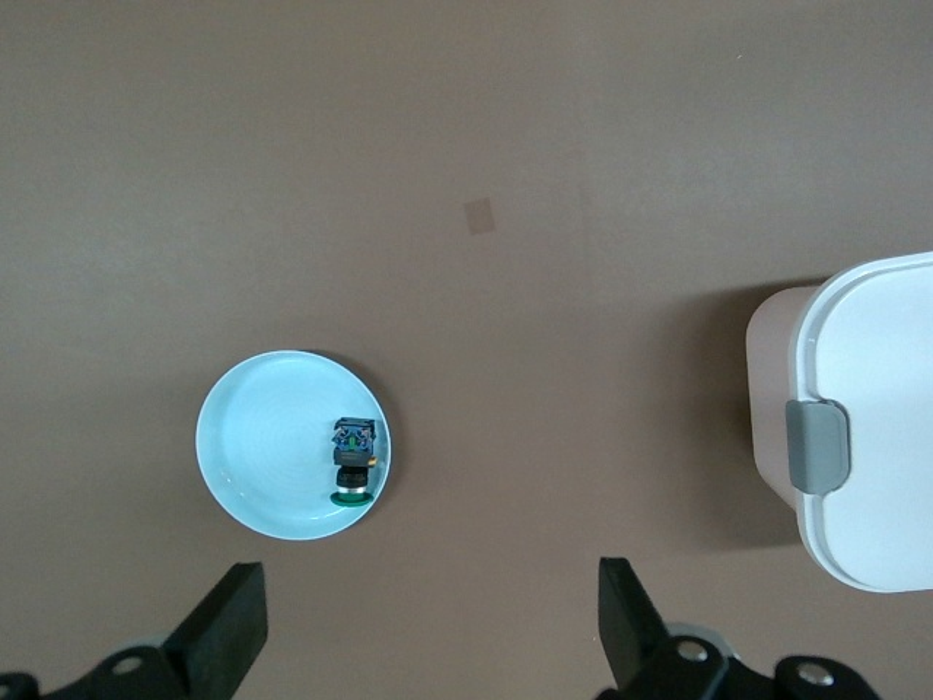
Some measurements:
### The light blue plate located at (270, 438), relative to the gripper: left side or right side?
left

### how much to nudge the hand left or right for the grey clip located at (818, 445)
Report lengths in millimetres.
right 243 mm

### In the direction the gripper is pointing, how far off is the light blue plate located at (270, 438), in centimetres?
around 38 cm

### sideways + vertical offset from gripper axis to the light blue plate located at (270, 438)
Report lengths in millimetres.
left 185 mm, then down 51 mm

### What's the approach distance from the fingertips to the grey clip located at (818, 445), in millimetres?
around 211 mm

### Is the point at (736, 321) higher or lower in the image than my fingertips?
higher

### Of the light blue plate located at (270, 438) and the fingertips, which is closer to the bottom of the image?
the fingertips

